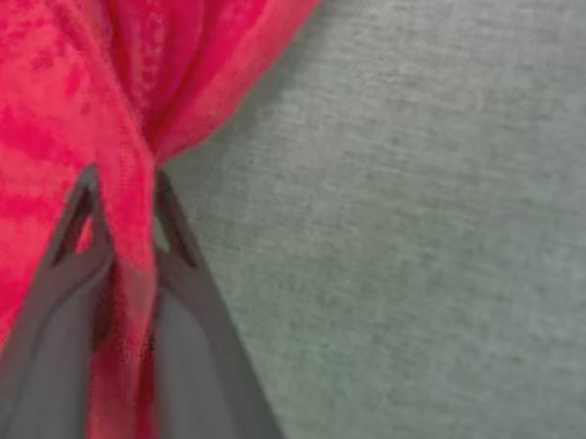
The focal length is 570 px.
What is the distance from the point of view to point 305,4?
11.2cm

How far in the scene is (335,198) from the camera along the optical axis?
12.2 centimetres

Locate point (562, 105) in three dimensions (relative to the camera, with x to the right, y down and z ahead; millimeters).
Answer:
(49, -22, 123)

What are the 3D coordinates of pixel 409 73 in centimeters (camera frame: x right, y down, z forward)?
(2.2, -2.9, 12.0)

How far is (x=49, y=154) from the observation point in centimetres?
11.0

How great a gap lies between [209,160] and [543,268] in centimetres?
6.6

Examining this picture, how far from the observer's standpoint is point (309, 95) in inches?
4.72

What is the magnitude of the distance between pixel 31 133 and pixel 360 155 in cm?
6.8

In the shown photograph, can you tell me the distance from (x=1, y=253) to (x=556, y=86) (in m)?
0.116

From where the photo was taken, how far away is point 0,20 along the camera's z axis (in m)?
0.108

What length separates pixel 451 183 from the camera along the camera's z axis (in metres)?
0.123

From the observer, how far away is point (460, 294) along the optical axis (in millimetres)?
124

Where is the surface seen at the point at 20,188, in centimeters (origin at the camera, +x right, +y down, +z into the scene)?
(-5.7, -0.6, 11.1)

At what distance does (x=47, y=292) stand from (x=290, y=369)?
6.5 centimetres

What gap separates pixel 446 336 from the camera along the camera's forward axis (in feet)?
0.410

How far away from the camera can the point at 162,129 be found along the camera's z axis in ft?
0.360

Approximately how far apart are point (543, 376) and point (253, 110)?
74 millimetres

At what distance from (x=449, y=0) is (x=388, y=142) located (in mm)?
30
